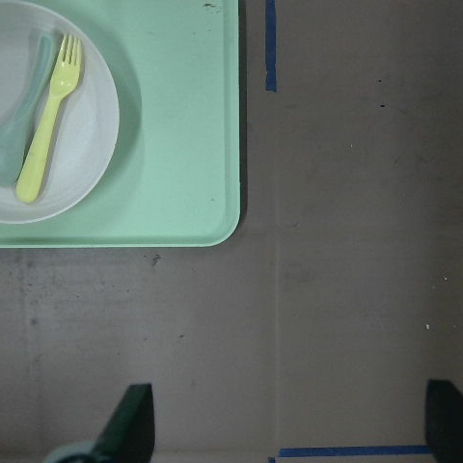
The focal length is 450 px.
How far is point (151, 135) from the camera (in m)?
0.430
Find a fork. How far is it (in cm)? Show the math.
Location: (66, 72)
Edge pixels: (25, 202), (77, 38)
Size in pixels = √((77 − 25)² + (202 − 38)²) = 172 px
Real size ≈ 16.1 cm
Depth = focal length × real size ÷ size in pixels = 450 × 16.1 ÷ 172 = 42.1 cm
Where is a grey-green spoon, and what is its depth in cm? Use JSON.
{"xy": [8, 145], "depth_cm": 42.3}
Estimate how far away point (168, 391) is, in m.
0.457
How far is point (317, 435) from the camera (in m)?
0.467
